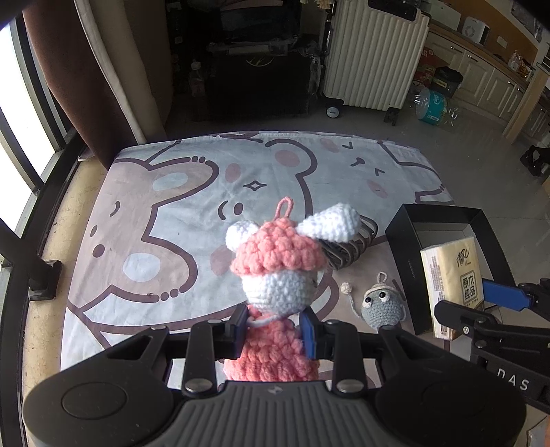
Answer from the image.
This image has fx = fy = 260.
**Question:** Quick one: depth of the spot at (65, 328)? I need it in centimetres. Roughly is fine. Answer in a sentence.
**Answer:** The depth is 29 cm.

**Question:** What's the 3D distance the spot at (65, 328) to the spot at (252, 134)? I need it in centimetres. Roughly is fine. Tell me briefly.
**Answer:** roughly 50 cm

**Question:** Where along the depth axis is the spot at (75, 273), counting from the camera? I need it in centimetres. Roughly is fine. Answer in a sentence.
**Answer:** The camera is 33 cm from the spot at (75, 273).

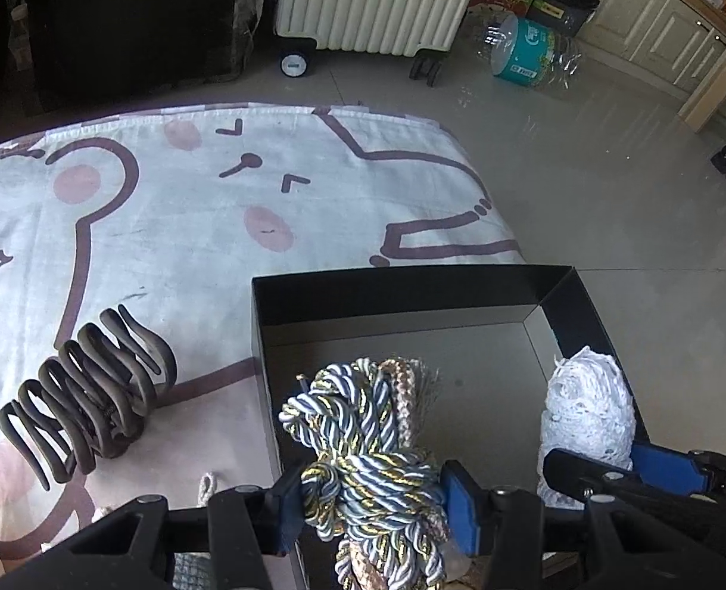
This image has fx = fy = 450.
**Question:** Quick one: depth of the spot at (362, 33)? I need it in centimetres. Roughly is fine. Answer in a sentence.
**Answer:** The depth is 75 cm.

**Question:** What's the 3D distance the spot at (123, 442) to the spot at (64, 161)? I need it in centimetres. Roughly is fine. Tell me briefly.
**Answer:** roughly 27 cm

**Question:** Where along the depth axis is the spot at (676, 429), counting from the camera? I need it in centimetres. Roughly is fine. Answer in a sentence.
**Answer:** The camera is 52 cm from the spot at (676, 429).

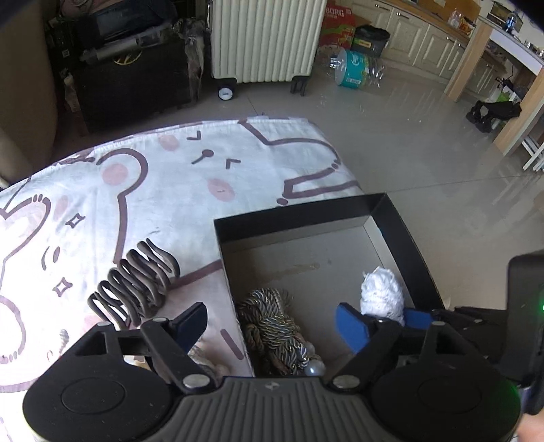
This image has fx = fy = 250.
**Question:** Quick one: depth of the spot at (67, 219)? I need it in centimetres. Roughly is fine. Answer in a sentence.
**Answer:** The depth is 29 cm.

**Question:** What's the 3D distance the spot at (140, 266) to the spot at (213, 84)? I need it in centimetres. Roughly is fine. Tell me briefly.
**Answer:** roughly 83 cm

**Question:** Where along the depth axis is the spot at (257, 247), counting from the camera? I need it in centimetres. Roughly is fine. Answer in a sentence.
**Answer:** The camera is 29 cm from the spot at (257, 247).

